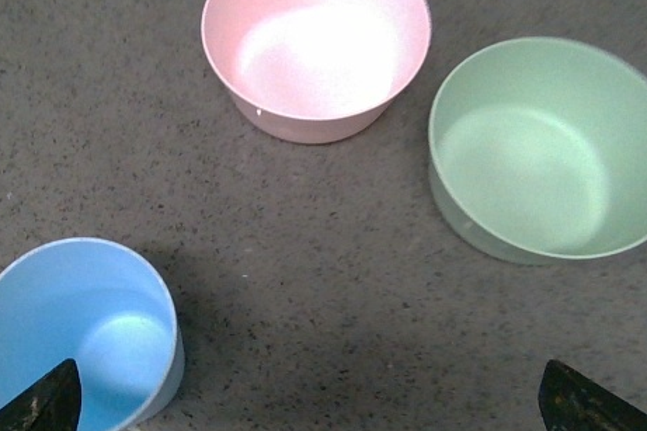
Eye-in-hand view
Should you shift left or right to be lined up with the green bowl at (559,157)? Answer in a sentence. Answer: It's right for the green bowl.
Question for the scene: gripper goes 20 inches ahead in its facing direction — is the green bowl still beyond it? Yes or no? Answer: No.
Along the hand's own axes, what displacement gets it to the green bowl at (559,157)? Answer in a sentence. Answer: Shift 6.2 inches to the right, 1.5 inches down and 8.4 inches forward.
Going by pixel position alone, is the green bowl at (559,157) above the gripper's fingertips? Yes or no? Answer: Yes.
